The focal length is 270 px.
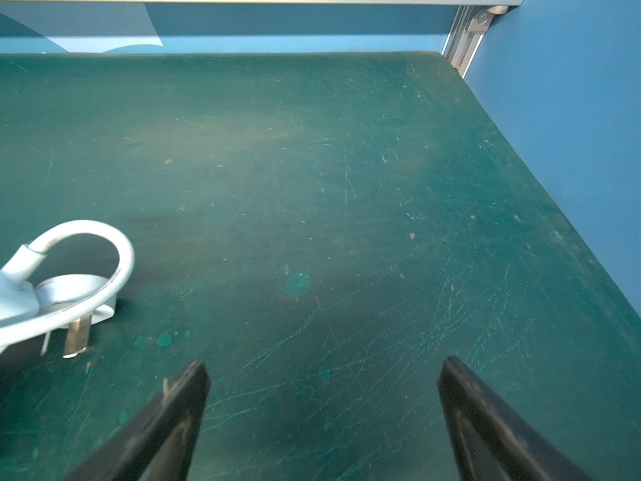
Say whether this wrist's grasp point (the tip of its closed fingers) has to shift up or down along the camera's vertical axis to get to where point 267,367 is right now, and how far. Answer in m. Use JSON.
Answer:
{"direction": "down", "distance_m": 0.025}

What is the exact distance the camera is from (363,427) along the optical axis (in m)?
0.153

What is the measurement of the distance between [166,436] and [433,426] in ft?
0.459

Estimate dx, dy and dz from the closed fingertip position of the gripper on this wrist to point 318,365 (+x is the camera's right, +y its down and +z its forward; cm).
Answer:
(-0.1, 2.5, 7.0)

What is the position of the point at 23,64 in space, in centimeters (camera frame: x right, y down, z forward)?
(-35.6, -19.5, 30.9)

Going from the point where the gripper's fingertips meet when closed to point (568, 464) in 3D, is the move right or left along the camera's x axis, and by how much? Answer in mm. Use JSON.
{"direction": "right", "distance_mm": 45}

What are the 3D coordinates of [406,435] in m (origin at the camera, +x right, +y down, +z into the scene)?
(0.047, 0.099, 0.153)

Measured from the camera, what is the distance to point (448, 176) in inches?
10.18

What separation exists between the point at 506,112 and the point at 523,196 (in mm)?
135

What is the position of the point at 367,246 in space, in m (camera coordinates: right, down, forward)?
(0.037, 0.003, 0.212)

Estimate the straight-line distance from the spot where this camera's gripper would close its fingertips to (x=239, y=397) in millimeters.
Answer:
83

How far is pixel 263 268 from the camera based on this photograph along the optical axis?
0.197m

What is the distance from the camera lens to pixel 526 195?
0.830 ft

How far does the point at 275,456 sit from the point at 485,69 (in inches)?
17.71

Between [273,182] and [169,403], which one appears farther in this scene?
[273,182]

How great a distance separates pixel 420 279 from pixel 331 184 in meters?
0.106

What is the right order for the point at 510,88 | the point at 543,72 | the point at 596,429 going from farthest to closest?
the point at 510,88 > the point at 543,72 > the point at 596,429

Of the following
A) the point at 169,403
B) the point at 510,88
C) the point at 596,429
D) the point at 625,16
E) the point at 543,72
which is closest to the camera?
the point at 169,403

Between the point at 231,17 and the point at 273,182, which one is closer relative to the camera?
the point at 273,182

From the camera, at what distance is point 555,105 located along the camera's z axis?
0.885 ft

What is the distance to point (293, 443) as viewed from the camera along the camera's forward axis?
148 mm

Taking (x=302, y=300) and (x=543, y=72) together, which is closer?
(x=302, y=300)

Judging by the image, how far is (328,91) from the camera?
32.0 cm

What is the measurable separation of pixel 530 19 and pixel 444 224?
25.6 cm

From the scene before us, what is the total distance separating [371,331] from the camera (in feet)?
0.590

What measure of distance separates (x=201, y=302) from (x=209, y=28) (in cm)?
32.8

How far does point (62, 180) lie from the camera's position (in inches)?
8.85
